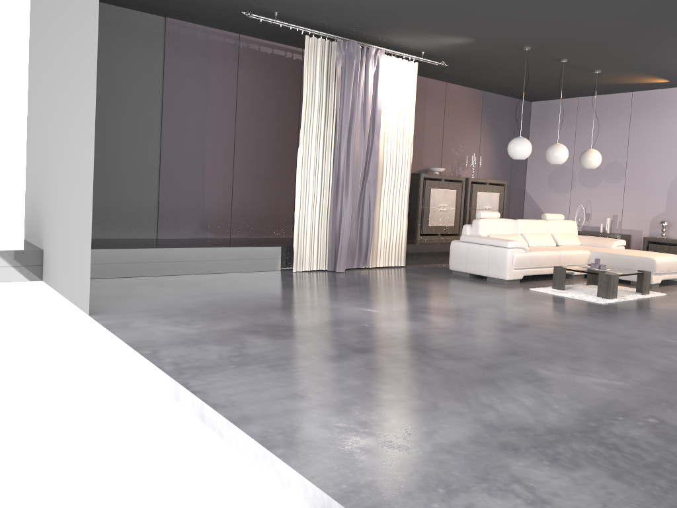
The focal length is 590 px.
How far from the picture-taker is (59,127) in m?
5.10

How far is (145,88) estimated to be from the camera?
7.04 m

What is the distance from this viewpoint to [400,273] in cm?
756

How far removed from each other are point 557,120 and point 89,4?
9.13 metres

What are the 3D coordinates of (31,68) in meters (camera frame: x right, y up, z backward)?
(-3.22, 1.64, -6.14)

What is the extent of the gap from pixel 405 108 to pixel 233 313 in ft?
14.7

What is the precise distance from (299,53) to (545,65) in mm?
3545

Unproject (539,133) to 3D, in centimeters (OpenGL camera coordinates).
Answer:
(394, 180, -1151)

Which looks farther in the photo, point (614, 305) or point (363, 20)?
point (363, 20)

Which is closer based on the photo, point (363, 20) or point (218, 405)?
point (218, 405)

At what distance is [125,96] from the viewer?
691cm

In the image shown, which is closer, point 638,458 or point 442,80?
point 638,458

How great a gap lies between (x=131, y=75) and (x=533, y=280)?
560 centimetres

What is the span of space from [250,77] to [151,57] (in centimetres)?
134

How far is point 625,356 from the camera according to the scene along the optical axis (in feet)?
13.1

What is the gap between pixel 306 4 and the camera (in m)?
6.31

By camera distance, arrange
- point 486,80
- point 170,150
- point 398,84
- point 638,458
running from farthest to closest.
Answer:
point 486,80
point 398,84
point 170,150
point 638,458

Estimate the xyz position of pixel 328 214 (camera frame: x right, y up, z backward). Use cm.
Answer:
(-12, 13, -738)

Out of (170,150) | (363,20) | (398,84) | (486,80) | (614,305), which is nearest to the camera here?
(614,305)

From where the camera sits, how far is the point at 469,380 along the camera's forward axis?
3.27 meters

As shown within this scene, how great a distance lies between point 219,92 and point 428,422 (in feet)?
19.5

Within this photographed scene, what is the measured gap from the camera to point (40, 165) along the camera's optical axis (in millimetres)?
5711

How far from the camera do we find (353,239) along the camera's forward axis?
7.53m
